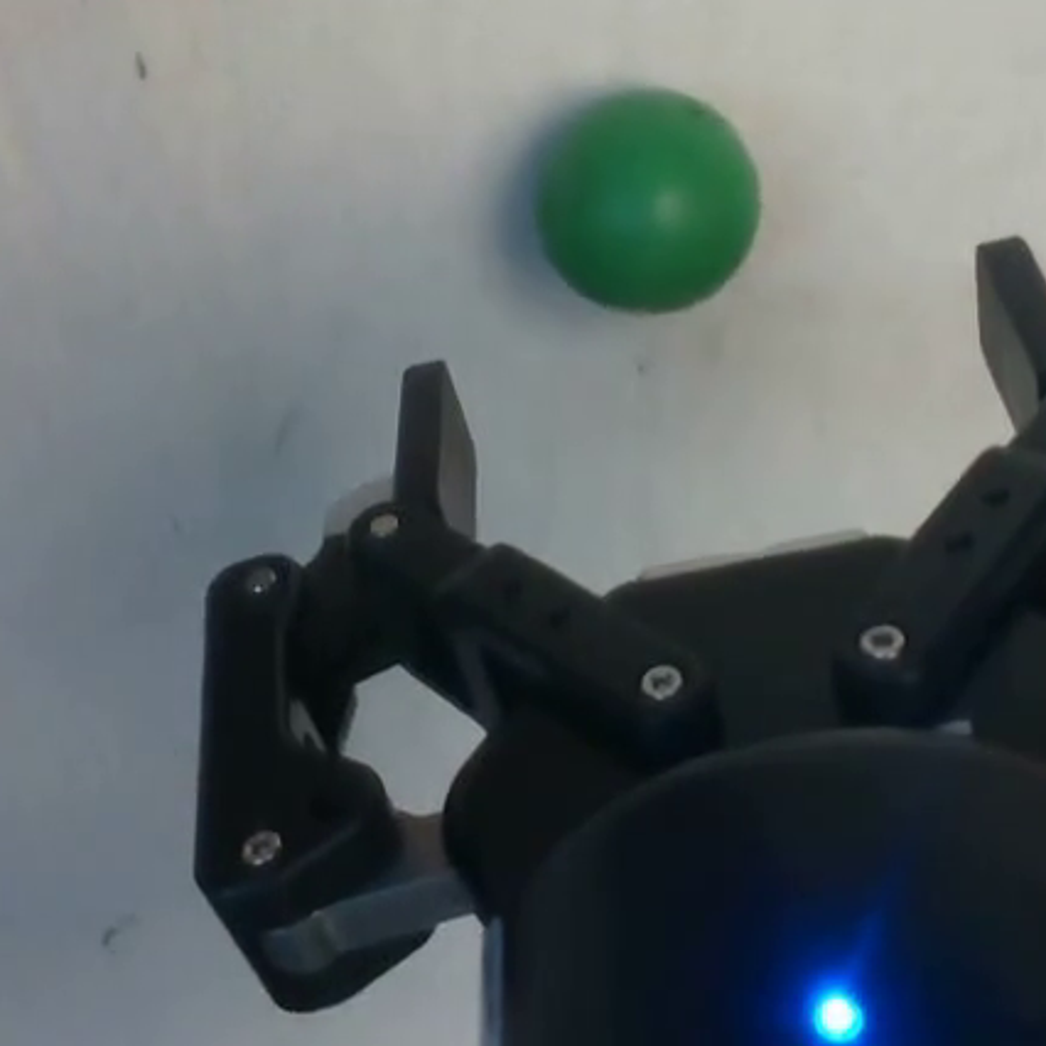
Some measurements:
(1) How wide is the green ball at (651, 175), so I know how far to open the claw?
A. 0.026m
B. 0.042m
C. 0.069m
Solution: B. 0.042m
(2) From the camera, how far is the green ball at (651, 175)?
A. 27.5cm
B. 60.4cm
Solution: A. 27.5cm
